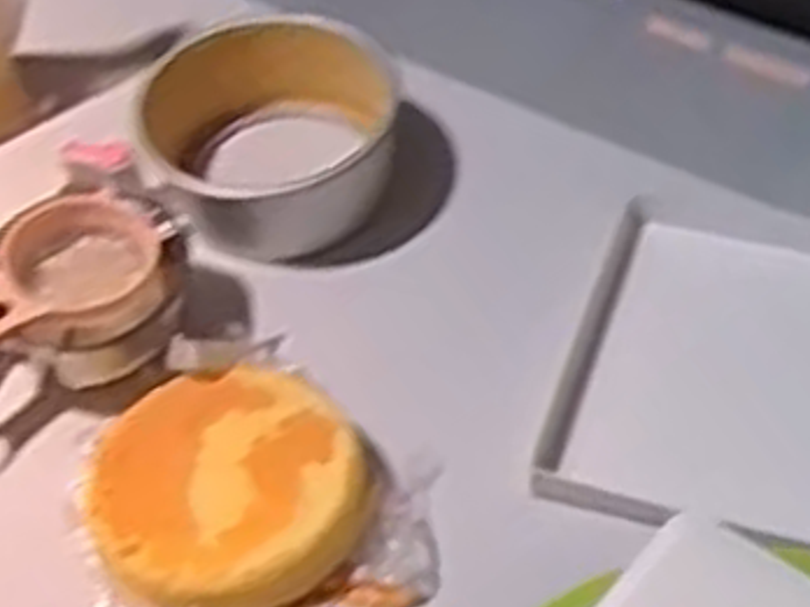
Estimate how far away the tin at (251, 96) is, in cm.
91.7
